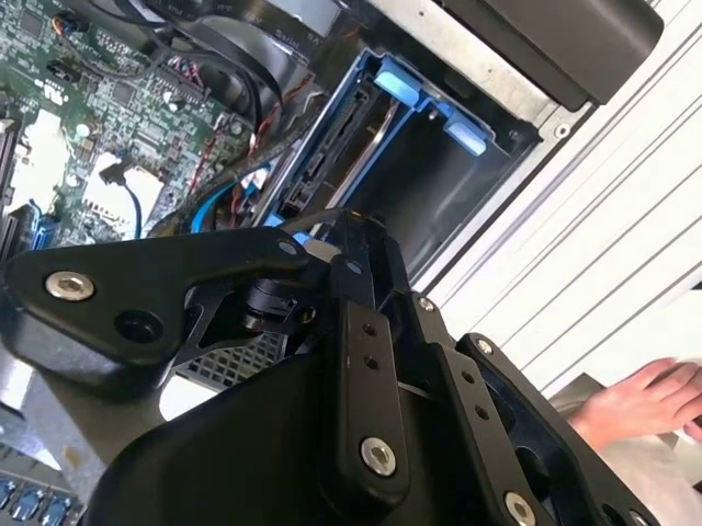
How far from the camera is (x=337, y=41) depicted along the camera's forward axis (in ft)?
0.373

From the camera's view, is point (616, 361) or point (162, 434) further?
point (616, 361)

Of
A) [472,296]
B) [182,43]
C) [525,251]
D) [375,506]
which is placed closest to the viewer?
[375,506]

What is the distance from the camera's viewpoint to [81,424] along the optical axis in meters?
0.061

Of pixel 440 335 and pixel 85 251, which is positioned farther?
pixel 440 335

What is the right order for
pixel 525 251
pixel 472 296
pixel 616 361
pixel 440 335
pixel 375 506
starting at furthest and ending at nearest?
pixel 616 361
pixel 472 296
pixel 525 251
pixel 440 335
pixel 375 506

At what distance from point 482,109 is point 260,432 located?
13.7cm

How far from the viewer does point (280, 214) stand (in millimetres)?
185

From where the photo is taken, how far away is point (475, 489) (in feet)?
0.224

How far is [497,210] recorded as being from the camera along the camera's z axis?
165 millimetres

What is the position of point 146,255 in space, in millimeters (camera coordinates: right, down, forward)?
(-39, -1, 83)

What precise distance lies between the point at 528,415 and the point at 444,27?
113 millimetres

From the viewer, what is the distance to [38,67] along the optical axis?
282mm

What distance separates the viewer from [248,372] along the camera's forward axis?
0.240m

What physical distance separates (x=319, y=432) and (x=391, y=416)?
1.2cm

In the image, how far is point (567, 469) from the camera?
88 millimetres

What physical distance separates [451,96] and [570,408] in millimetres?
585

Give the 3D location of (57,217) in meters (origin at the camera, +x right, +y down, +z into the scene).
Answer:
(-0.226, -0.034, 0.333)

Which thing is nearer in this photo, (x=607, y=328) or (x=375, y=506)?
(x=375, y=506)

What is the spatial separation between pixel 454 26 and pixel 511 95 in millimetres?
29

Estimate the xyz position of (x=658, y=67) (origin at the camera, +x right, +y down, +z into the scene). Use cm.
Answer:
(20.1, -12.6, 27.8)

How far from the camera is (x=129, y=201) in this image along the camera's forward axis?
0.323 m
